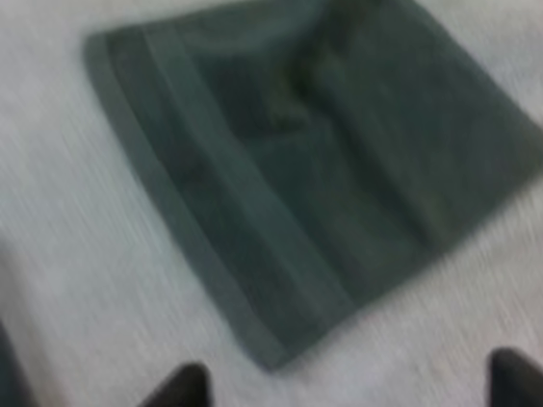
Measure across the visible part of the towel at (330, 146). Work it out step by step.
True span ≈ 22.7 cm
Edge pixels: (232, 5), (417, 271)
Span in pixels = √((417 - 232)² + (271 - 5)²) = 324 px
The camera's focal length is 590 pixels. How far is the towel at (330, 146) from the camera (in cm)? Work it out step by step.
Distance from the camera = focal length × true span / span in pixels = 590 × 22.7 / 324 = 41.3 cm
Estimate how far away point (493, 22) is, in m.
0.462
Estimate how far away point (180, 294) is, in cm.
33.3
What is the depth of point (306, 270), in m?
0.353
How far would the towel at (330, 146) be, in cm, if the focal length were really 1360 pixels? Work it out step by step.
Distance from the camera = focal length × true span / span in pixels = 1360 × 22.7 / 324 = 95.3 cm
